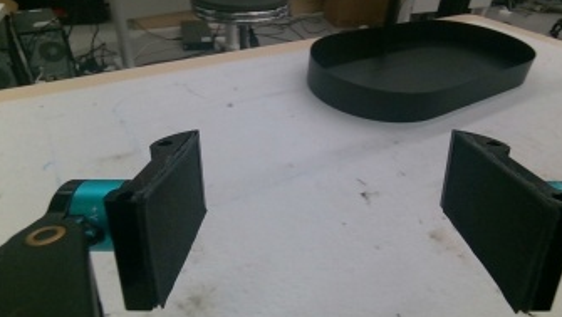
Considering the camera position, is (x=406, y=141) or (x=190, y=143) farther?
(x=406, y=141)

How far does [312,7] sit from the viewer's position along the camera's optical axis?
285.5 centimetres

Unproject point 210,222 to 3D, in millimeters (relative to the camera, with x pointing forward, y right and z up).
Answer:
(221, -42, -38)

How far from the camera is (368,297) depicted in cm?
18.4

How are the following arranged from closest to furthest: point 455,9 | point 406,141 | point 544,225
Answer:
point 544,225 < point 406,141 < point 455,9

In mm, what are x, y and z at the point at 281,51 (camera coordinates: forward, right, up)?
(452, 0, 134)

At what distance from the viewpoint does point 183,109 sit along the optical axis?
0.325m

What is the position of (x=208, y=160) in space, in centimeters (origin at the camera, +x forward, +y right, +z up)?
(26.8, -5.2, -0.1)

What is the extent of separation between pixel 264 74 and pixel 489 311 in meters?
0.296

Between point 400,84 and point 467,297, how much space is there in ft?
0.843

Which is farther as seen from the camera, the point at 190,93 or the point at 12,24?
the point at 12,24

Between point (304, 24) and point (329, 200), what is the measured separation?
2610mm

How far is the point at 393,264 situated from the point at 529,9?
4.161 m

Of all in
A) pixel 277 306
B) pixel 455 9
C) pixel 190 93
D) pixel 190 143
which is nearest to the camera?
pixel 190 143

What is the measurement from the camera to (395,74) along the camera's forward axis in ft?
1.349

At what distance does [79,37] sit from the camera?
2111 millimetres

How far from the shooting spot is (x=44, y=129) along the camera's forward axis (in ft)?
0.953

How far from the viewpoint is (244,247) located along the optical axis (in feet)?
0.678

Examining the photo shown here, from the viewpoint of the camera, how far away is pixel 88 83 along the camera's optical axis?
1.176ft

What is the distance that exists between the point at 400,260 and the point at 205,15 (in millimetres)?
1039

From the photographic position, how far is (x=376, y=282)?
0.626 ft

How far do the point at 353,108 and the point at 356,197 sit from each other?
4.29 inches

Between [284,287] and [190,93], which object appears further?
[190,93]
